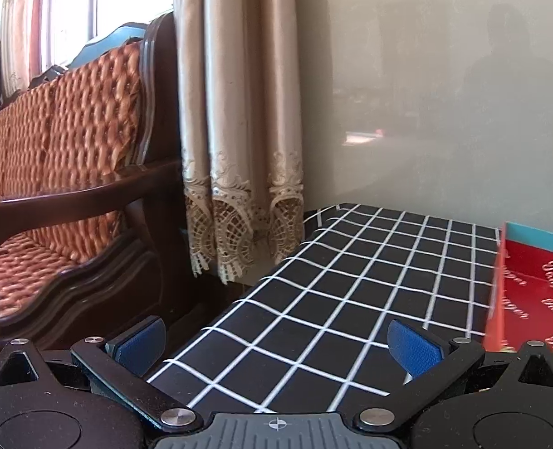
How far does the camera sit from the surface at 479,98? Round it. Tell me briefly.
About 0.45 meters.
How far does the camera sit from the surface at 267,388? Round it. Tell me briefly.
It's roughly 0.20 meters from the lens.
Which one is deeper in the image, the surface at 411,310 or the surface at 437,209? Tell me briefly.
the surface at 437,209
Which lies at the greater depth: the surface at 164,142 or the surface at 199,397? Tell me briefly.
The surface at 164,142 is the more distant one.
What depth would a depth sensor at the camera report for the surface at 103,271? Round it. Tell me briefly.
That's 0.58 meters.
